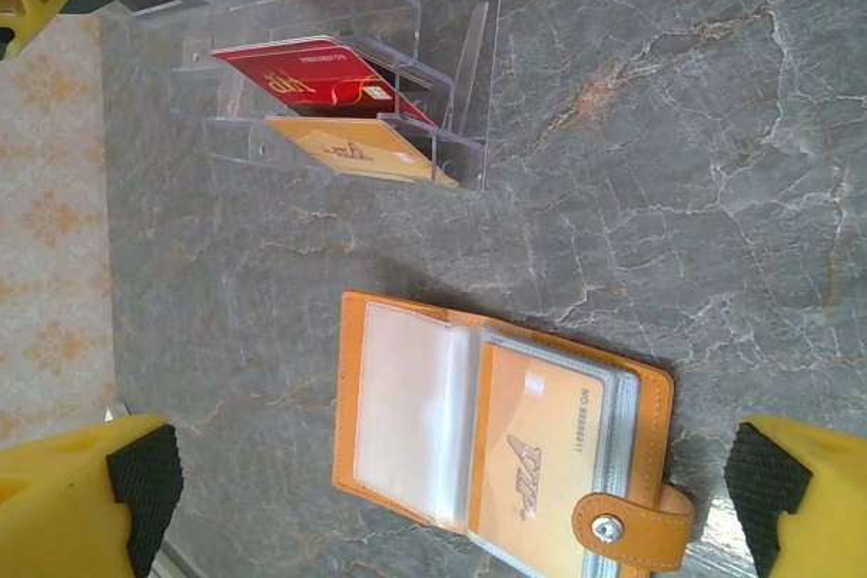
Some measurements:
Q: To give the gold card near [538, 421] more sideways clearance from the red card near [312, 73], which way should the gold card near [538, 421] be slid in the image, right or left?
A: Right.
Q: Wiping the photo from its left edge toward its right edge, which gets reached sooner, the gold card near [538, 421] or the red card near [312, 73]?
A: The red card.
